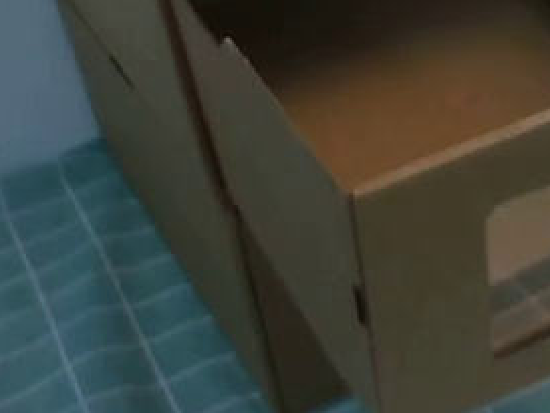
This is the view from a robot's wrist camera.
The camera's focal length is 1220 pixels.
Prompt: If you stretched a string from point x=289, y=190 straight to point x=73, y=240, how long would it be?
Response: About 40.2 centimetres

Prompt: Which lies at a shorter distance from the camera: point x=289, y=190 or point x=73, y=240?
Response: Point x=289, y=190

Prompt: Tell me which of point x=303, y=331 and point x=365, y=262 sits nearer to the lens.
Response: Point x=365, y=262

Prompt: Find the depth of point x=484, y=373.
Response: About 43.5 centimetres

Prompt: Give me the range from the camera to point x=440, y=351.
Response: About 41.9 centimetres

Prompt: Distance from point x=440, y=351 to point x=365, y=262?
Response: About 5.7 centimetres

